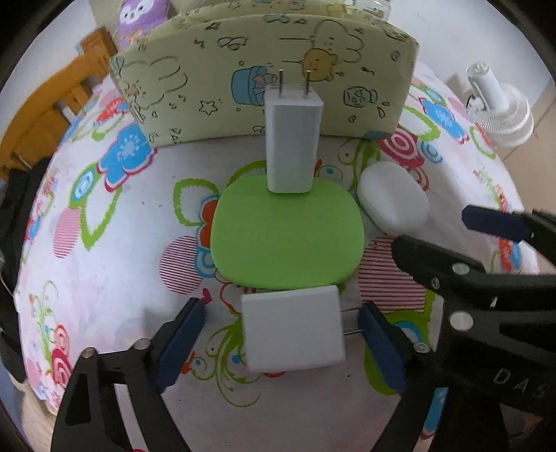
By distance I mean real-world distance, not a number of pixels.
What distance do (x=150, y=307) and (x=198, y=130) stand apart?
13.0cm

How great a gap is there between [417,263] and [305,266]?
0.059m

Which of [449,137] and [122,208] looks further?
[449,137]

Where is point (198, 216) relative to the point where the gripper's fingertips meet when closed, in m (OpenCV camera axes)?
(-0.054, -0.052, 0.003)

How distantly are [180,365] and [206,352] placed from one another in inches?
1.41

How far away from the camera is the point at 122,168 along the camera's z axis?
14.8 cm

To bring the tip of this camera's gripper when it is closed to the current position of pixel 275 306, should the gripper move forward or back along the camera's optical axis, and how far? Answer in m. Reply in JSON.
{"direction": "back", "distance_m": 0.037}

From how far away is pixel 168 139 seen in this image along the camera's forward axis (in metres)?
0.141

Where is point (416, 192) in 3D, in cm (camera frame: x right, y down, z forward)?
(9.3, -3.5, 12.1)

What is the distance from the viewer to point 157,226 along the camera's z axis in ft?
0.430

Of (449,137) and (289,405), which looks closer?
(289,405)

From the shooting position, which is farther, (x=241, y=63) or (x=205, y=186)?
(x=205, y=186)

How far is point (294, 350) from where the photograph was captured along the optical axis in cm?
8.7

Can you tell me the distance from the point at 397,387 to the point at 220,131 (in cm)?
18.3

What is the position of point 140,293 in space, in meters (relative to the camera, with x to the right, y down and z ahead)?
(-0.093, 0.033, 0.117)

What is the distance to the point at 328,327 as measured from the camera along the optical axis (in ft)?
0.296

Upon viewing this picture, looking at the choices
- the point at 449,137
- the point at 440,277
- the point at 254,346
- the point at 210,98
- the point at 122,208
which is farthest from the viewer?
the point at 449,137

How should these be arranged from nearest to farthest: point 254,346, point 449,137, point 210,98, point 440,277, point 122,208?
point 440,277
point 254,346
point 210,98
point 122,208
point 449,137

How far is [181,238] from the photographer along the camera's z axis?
0.128 m

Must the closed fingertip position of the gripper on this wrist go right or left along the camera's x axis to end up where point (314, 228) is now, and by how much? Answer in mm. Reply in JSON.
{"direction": "right", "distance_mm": 20}

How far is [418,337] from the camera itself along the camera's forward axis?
0.108 m

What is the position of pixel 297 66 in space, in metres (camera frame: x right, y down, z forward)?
(0.010, -0.101, 0.091)

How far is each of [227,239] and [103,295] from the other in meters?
0.110

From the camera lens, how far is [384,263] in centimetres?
12.4

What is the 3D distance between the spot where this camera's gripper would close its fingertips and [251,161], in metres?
0.097

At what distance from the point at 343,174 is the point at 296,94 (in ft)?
0.236

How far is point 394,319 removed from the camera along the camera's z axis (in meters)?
0.113
